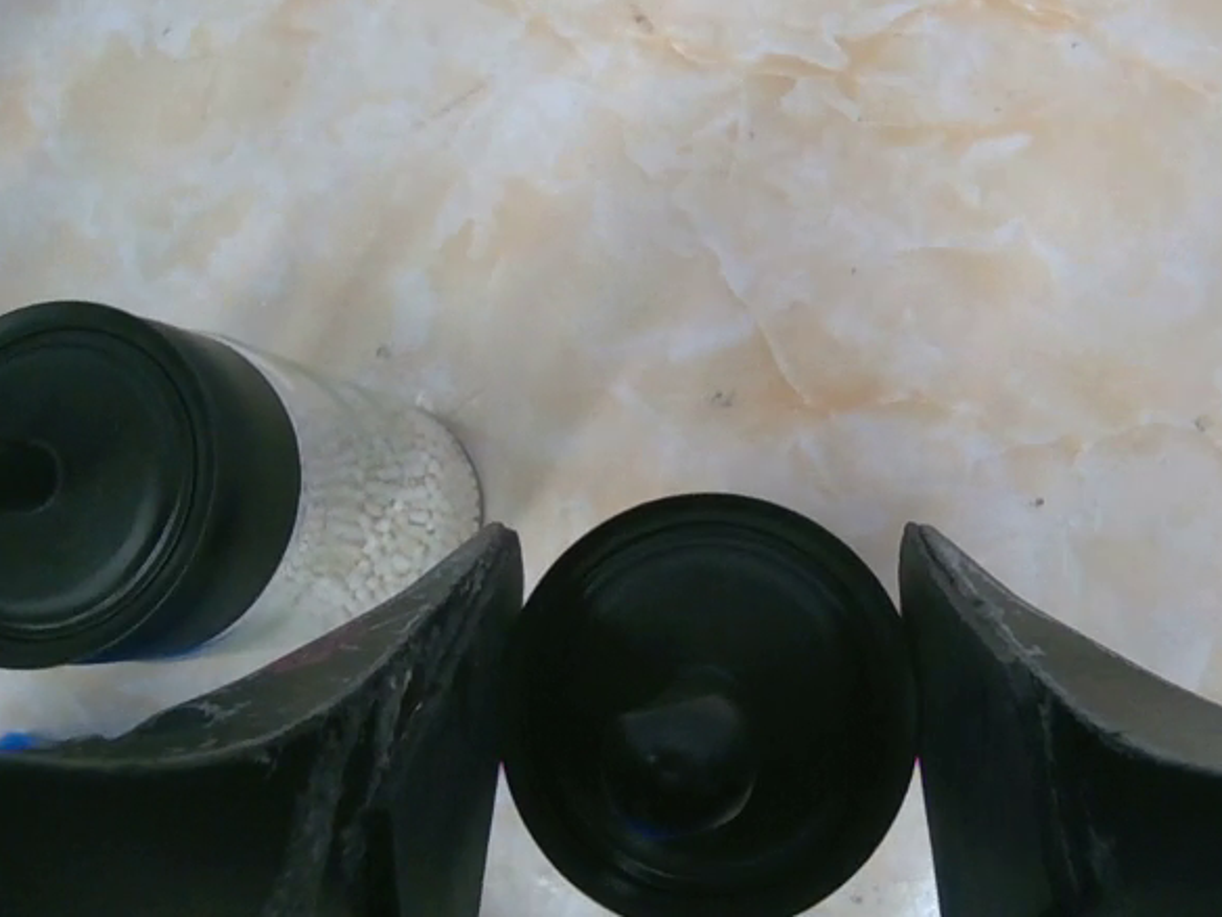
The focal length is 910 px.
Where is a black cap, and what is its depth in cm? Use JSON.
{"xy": [105, 576], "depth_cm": 14.2}
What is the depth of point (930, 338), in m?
0.24
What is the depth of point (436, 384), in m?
0.26
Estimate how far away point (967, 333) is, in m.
0.24
